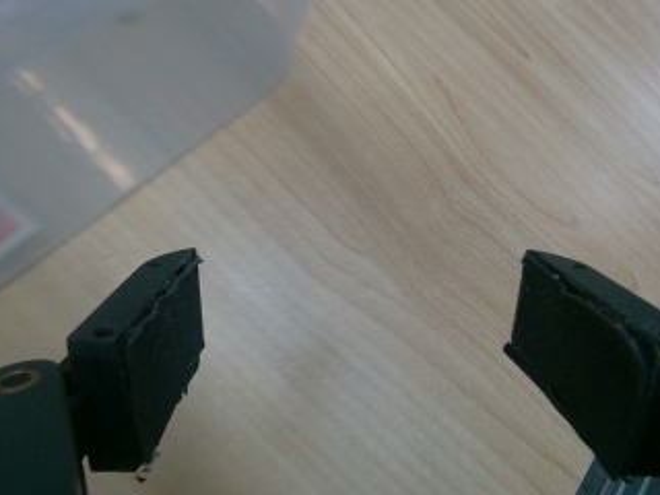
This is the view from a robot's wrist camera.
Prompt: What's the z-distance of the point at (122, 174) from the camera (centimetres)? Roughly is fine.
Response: Roughly 16 cm from the viewpoint.

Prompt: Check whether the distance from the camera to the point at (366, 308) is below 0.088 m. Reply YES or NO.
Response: NO

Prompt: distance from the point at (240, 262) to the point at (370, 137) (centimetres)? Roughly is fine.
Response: Estimated: 8 cm.

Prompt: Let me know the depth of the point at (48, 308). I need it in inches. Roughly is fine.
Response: About 6 in from the camera.

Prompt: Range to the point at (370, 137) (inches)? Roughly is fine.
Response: That's 8 in.

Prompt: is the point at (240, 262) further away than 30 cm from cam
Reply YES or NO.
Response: NO

